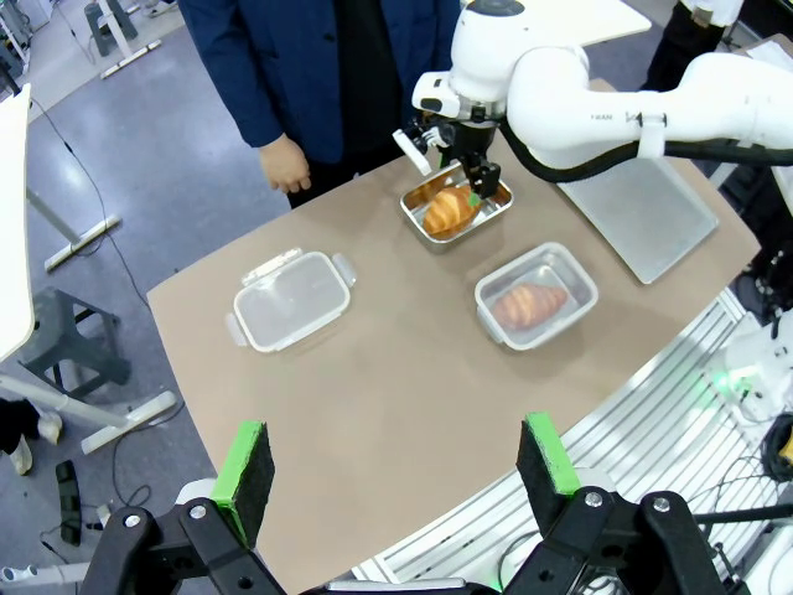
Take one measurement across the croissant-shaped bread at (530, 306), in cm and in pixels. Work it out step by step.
Real size ≈ 7.4 cm
Edge pixels: (520, 284), (539, 323)
Size in the image = √((539 − 520)² + (323 − 284)²) = 43 px
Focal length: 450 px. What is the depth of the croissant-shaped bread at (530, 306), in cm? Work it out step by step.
Distance from the camera = focal length × real size / size in the image = 450 × 7.4 / 43 = 77.4 cm
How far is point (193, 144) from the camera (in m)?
2.090
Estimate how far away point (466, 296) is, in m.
0.755
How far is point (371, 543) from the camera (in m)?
0.602
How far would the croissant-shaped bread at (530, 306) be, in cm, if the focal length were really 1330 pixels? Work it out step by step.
Distance from the camera = focal length × real size / size in the image = 1330 × 7.4 / 43 = 228.9 cm
